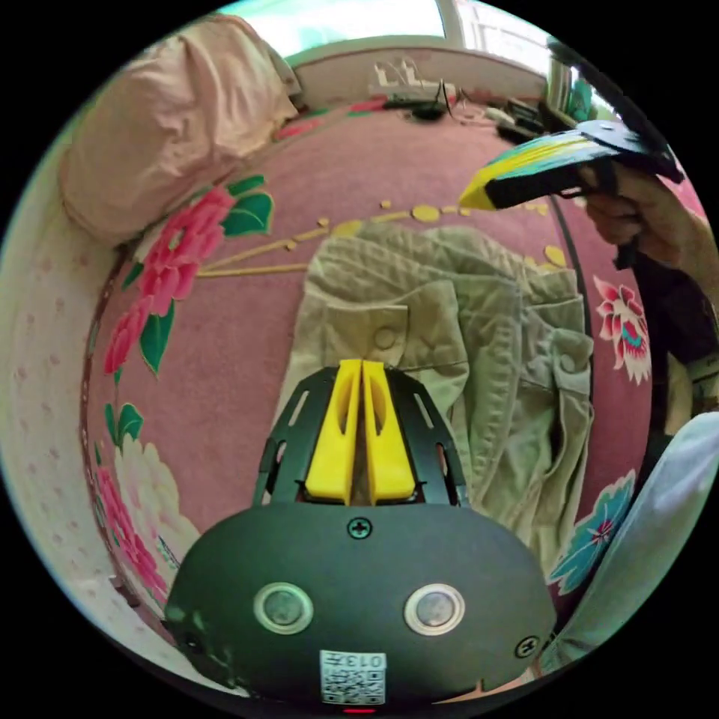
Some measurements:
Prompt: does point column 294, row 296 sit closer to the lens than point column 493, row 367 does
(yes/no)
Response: no

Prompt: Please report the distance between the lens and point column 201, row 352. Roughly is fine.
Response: ~25 cm

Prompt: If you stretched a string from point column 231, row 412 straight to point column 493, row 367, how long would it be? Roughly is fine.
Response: ~27 cm

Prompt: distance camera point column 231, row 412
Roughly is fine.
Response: ~22 cm

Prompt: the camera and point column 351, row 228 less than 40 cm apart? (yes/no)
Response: yes

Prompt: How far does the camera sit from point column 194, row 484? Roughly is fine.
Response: ~21 cm

